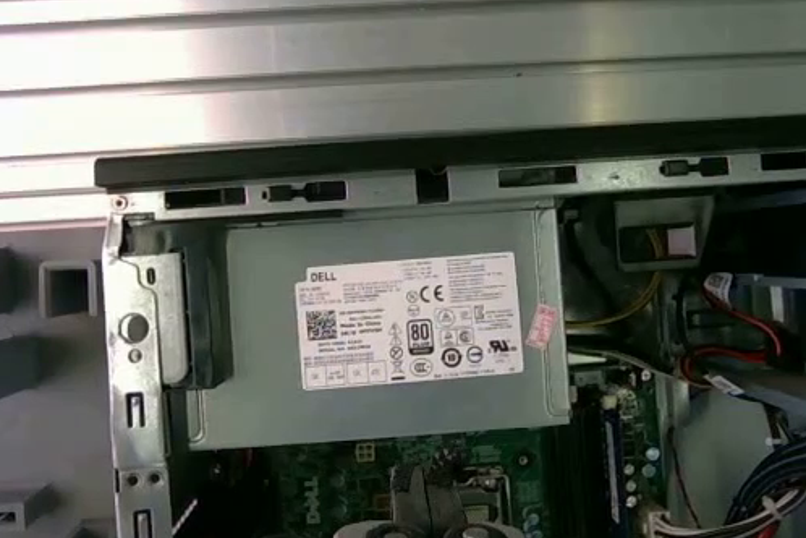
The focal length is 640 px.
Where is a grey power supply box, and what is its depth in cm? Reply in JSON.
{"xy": [379, 326], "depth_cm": 22.3}
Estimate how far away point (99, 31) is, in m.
0.382
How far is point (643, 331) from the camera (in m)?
0.371
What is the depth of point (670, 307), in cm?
36.9
